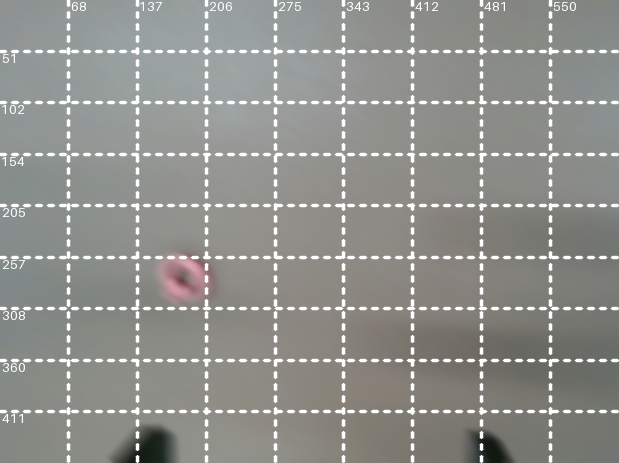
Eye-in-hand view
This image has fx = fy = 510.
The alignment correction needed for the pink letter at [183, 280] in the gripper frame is 11.4 cm to the left and 3.3 cm up.
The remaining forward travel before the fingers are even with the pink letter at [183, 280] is 21.1 cm.
